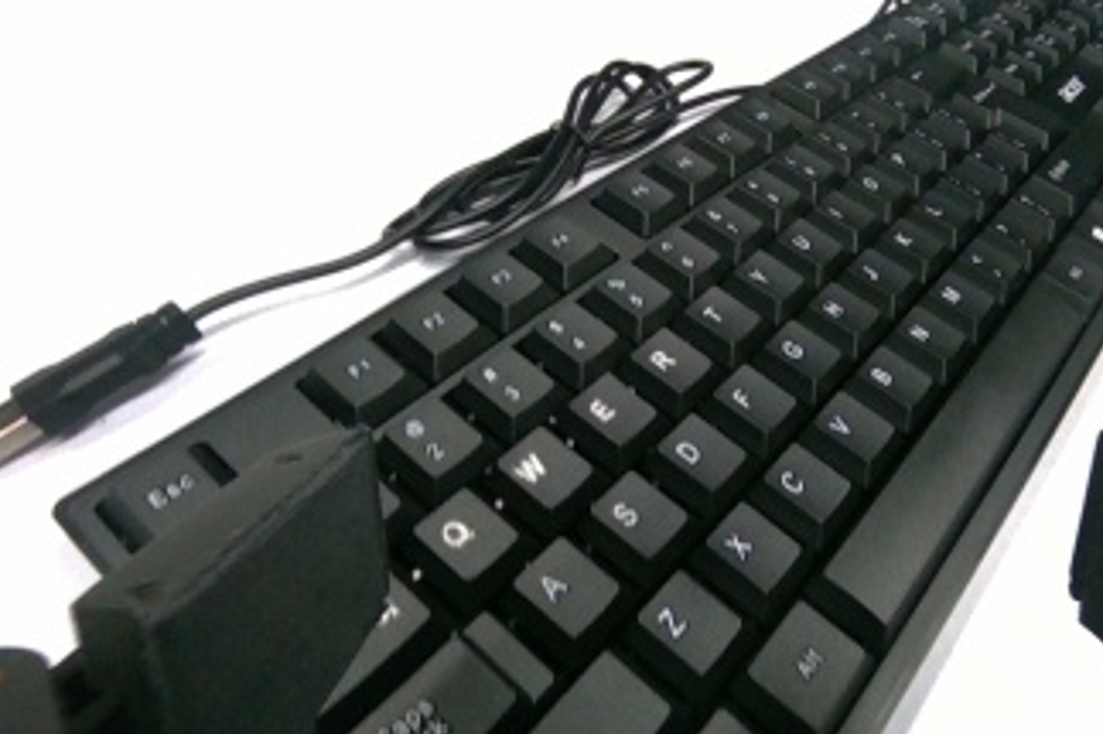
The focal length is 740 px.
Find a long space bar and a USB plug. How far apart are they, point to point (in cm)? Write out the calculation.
Long space bar: at (882, 568), depth: about 13.7 cm
USB plug: at (56, 401), depth: about 14.6 cm
Difference across the image: about 16.4 cm
Depth difference = 14.6 - 13.7 = 0.9 cm
Straight-line distance = sqrt(difference across the image^2 + depth difference^2) = sqrt(16.4^2 + 0.9^2) = 16.4 cm
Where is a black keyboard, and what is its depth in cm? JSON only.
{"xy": [708, 401], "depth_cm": 15.6}
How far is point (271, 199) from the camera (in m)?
0.204
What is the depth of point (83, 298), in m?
0.174
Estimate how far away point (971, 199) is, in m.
0.215
